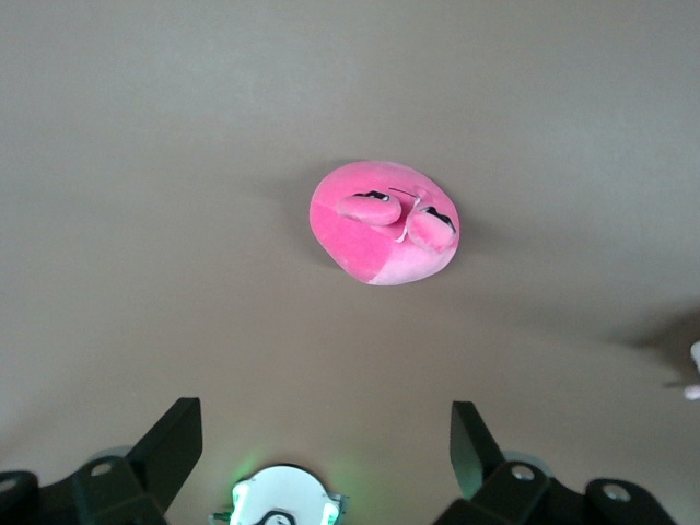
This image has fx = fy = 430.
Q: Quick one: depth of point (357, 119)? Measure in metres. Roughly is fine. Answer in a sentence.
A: Point (357, 119) appears at a camera distance of 0.55 metres.
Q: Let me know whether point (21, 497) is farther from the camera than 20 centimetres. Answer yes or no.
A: no
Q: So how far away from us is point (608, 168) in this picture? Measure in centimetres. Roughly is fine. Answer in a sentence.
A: Point (608, 168) sits 54 centimetres from the camera.
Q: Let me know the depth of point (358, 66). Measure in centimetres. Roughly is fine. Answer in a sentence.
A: The distance from the camera to point (358, 66) is 53 centimetres.
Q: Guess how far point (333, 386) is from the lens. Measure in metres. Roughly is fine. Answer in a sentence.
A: Measured from the camera, point (333, 386) is 0.66 metres away.
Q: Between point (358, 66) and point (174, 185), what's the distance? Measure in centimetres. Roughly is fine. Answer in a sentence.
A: Going straight from point (358, 66) to point (174, 185) covers 30 centimetres.
